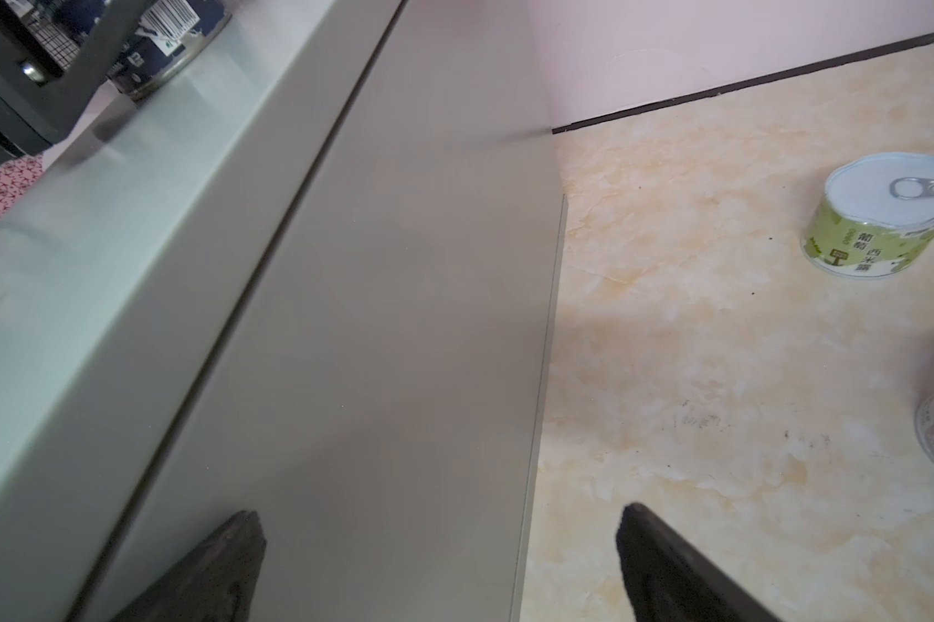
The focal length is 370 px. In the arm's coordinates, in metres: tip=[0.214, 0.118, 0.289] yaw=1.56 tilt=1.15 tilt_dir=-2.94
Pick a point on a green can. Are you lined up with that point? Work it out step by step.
Green can: at (851, 233)
Going straight down, the gripper lands at: (579, 580)
Gap right in the image ≈ 0.265 m
Gap up in the image ≈ 0.207 m
Image right, in the arm's axes = (cos(yaw), sin(yaw)) = (cos(1.56), sin(1.56)) = (0.011, 1.000)
Image up, in the arm's axes = (-sin(yaw), cos(yaw)) = (-1.000, 0.011)
Move = gap right × image right + gap up × image up = 0.265 × (0.011, 1.000) + 0.207 × (-1.000, 0.011) = (-0.204, 0.267) m
New position = tip + move = (0.214, 0.118) + (-0.204, 0.267) = (0.010, 0.385) m
Length of the move = √((-0.204)² + 0.267²) = 0.336 m
Lined up (within 0.02 m)? 0.336 ≥ 0.02, so no
